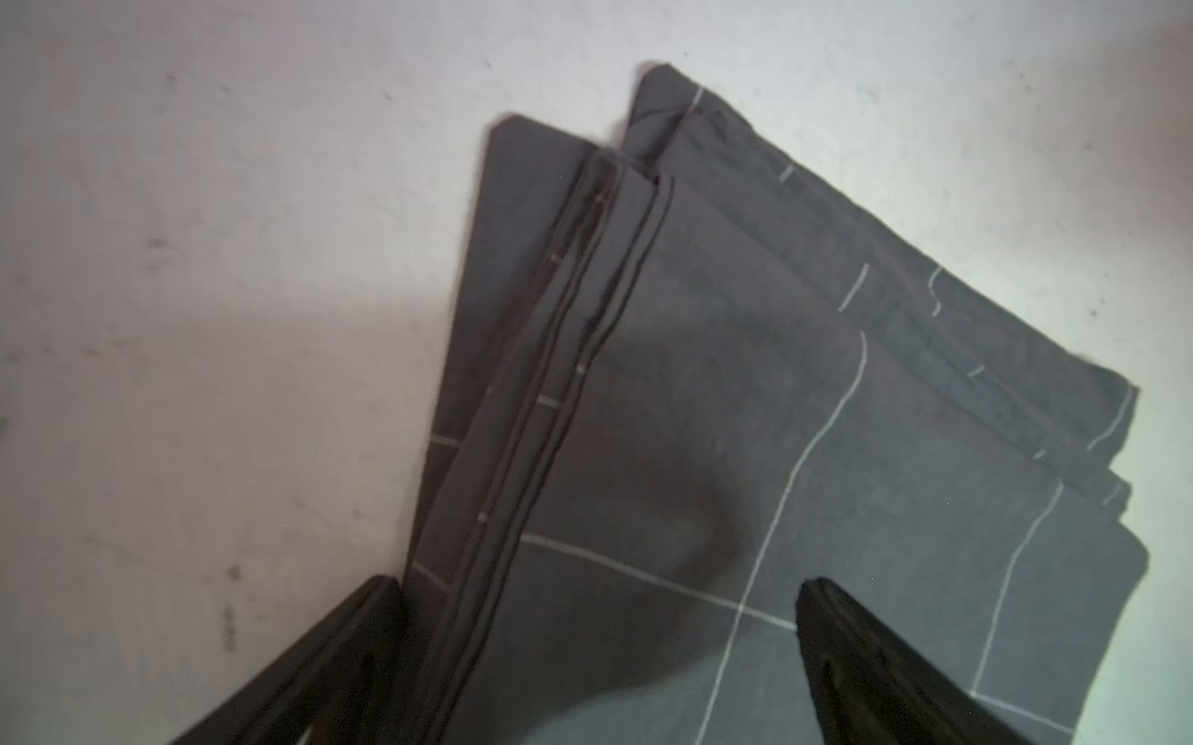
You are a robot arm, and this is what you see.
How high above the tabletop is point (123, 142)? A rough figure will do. approximately 0 in
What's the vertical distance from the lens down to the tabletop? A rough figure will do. approximately 4 in
